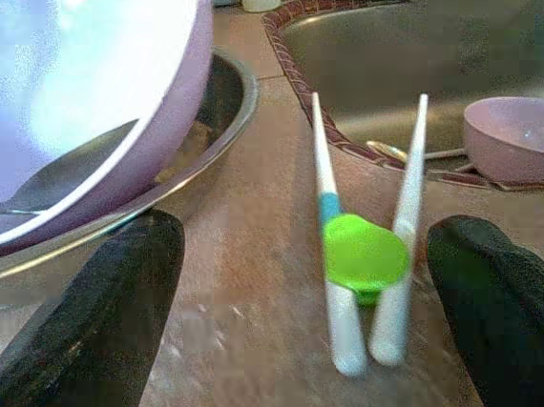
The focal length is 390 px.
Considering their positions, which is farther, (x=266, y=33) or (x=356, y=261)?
(x=266, y=33)

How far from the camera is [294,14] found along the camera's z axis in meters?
0.369

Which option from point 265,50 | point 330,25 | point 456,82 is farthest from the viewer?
point 456,82

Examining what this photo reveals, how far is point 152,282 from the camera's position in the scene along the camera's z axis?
79mm

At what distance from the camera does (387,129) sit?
43.9 centimetres

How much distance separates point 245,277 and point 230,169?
6.0 centimetres

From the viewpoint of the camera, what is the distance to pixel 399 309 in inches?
3.81

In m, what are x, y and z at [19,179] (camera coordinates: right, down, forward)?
(-0.094, -0.009, 0.142)

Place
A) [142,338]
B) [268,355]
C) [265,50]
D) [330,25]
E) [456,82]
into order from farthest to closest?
[456,82] > [330,25] > [265,50] > [268,355] > [142,338]

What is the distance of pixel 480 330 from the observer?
0.072m

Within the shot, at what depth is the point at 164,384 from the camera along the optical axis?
9.2 centimetres

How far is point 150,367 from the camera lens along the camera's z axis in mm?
81

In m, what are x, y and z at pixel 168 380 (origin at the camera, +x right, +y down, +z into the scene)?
(-0.026, 0.044, 0.093)

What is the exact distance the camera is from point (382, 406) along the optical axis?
83mm

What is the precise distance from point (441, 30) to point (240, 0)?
0.216 metres

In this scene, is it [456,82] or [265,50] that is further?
[456,82]

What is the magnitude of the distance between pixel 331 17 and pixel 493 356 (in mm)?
382

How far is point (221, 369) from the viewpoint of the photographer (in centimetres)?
9.4

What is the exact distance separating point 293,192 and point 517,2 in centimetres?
41.2

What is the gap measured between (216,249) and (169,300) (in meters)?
0.037

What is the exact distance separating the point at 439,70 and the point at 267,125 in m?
0.332

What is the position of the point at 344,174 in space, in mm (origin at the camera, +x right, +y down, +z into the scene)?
(28, -11, 150)

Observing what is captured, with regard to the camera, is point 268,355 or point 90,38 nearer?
point 268,355
